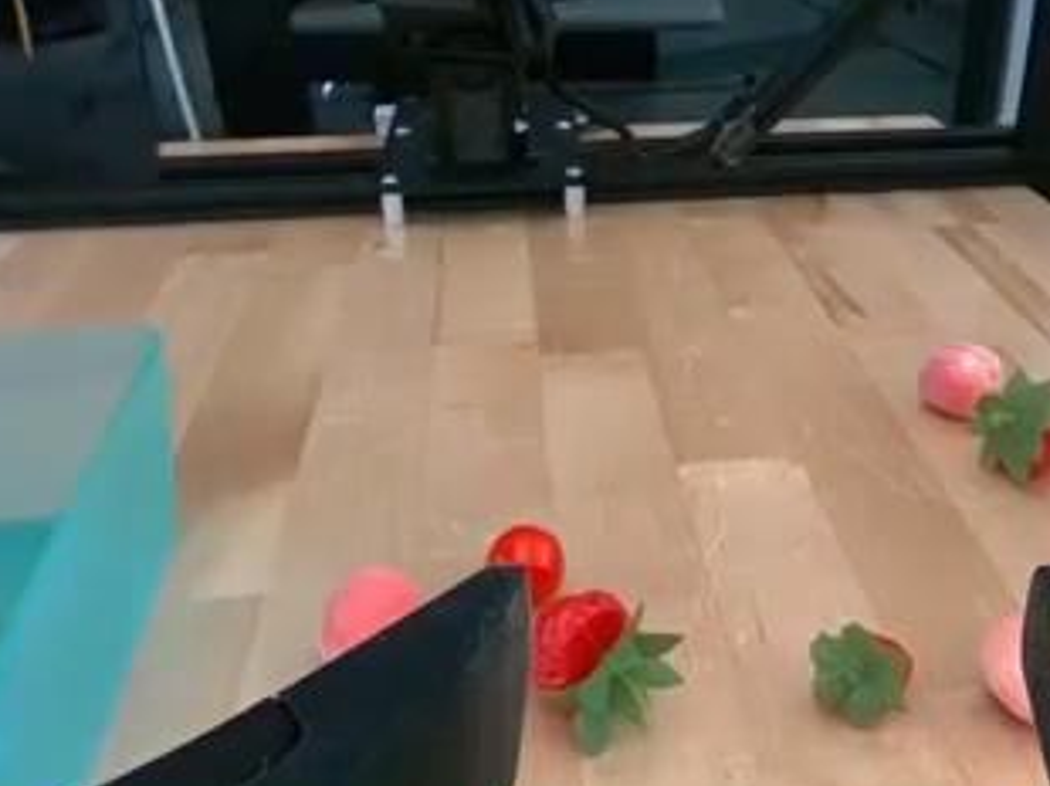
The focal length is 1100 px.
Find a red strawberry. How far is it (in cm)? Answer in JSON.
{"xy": [1024, 415], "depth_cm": 39.7}
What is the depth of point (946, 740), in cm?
29.3
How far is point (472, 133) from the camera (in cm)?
65.2
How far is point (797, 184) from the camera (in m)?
0.69
